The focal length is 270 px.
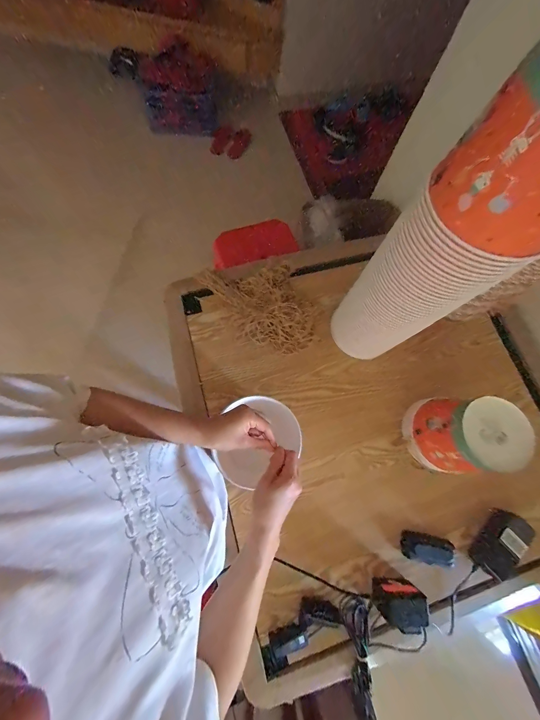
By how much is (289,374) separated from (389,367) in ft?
0.855

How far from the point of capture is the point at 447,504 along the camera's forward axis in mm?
622

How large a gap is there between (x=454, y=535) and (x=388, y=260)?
2.027 ft

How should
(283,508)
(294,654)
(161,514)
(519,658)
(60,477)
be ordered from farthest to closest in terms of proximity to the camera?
(519,658)
(294,654)
(283,508)
(161,514)
(60,477)

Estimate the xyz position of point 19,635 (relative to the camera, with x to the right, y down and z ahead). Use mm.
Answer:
(-148, 162, 156)

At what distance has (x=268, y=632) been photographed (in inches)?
20.68

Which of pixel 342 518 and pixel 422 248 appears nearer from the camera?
pixel 422 248

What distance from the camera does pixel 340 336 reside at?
66.9cm

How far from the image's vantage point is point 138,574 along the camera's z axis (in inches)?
9.68

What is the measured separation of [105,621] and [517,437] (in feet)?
2.092

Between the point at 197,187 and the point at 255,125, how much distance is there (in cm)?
16.3

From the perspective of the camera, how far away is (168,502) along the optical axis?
0.329 m

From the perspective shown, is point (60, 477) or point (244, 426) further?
point (244, 426)

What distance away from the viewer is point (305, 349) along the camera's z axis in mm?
672

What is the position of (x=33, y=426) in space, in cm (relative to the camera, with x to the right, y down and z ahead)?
(-21.6, 6.1, 24.3)

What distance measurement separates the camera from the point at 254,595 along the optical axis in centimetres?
35.2

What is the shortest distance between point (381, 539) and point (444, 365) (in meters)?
0.452

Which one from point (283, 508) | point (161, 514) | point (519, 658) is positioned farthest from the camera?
point (519, 658)

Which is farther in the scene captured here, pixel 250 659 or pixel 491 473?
pixel 491 473

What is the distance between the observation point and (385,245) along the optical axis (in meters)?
0.444

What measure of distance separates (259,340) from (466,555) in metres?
0.667

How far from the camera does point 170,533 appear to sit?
297mm

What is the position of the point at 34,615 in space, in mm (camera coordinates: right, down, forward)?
(-149, 162, 168)
